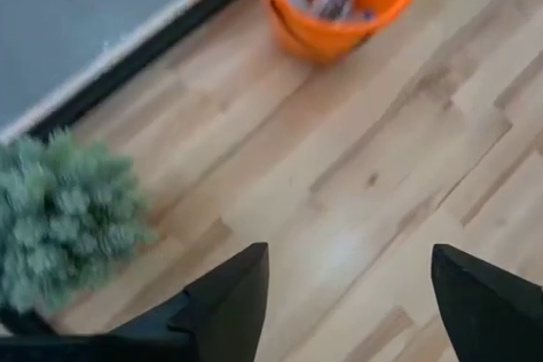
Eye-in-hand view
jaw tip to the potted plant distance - 276 mm
